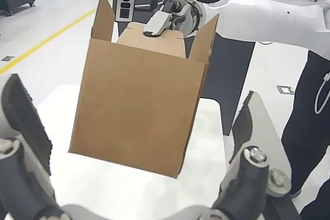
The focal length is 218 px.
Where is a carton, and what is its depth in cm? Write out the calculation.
Position in the image: (138, 104)
Endpoints: (83, 74), (198, 99)
Size in the image = √((198 − 83)² + (99 − 74)²) = 118 px
Physical size ≈ 7.9 cm
Depth = focal length × physical size / size in the image = 218 × 7.9 / 118 = 14.6 cm
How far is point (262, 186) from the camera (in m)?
0.070
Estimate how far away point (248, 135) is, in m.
0.093
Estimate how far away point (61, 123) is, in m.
0.663
